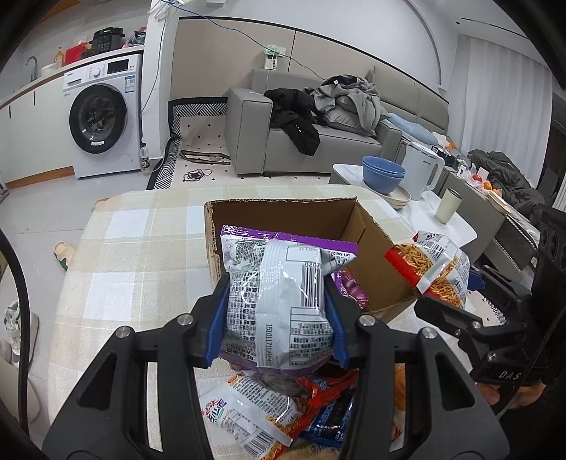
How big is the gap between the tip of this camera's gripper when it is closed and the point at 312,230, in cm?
22.9

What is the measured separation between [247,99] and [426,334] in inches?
63.59

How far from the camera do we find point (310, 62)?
2011 millimetres

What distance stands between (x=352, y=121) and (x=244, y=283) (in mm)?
2217

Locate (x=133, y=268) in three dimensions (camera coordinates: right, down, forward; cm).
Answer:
(-24.1, 7.8, 30.6)

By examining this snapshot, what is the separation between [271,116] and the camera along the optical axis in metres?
1.49

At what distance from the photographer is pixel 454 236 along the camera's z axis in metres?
0.78

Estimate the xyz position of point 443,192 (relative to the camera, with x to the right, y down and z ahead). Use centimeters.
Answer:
(121.9, -21.7, 122.9)

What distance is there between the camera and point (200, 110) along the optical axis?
2.01 metres

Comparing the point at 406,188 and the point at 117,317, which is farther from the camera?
the point at 406,188

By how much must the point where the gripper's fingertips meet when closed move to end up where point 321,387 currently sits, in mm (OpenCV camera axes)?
(45, 128, 36)

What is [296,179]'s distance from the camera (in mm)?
1814

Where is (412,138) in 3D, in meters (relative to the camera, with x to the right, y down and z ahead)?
(1.630, -1.001, 2.090)

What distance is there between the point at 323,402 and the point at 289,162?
5.688 feet

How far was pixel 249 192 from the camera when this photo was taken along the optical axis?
555 millimetres

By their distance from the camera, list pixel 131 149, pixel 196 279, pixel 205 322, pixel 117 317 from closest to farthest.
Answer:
pixel 205 322
pixel 117 317
pixel 196 279
pixel 131 149

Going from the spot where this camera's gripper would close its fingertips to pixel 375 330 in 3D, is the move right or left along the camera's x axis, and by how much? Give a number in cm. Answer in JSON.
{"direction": "right", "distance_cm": 3.7}

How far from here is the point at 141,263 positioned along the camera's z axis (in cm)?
31.8

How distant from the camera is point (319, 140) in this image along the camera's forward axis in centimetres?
164.1

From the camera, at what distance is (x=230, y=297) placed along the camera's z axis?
9.5 cm

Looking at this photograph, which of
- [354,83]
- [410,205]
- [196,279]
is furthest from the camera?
[354,83]

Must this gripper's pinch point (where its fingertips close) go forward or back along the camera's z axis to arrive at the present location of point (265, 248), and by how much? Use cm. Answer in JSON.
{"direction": "back", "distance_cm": 2.2}

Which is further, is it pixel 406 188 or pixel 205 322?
pixel 406 188

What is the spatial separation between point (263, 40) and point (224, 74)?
0.59 metres

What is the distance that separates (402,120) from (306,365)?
3065 millimetres

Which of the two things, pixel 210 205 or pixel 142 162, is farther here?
pixel 142 162

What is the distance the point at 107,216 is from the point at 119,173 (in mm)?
1615
